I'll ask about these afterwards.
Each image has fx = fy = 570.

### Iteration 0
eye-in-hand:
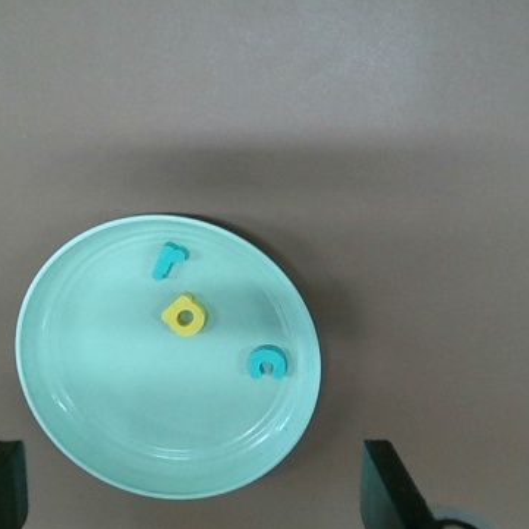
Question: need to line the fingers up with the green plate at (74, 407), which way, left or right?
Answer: left

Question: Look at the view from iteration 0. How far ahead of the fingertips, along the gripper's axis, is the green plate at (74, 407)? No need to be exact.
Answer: ~22 centimetres


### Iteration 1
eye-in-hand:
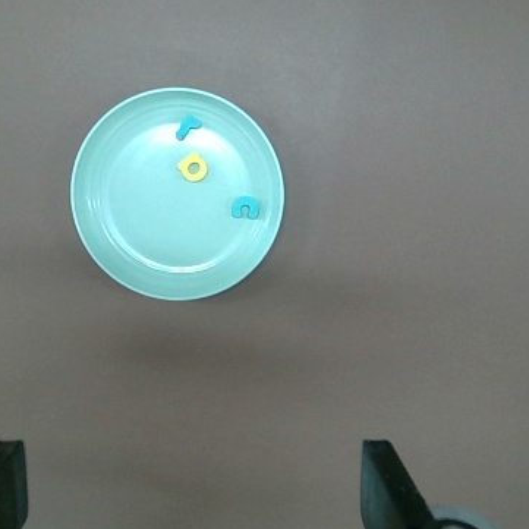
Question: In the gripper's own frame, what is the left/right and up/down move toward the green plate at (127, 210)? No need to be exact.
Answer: 9 centimetres to the left / 5 centimetres up

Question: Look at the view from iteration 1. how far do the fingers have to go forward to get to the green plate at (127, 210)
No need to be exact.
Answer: ~39 centimetres

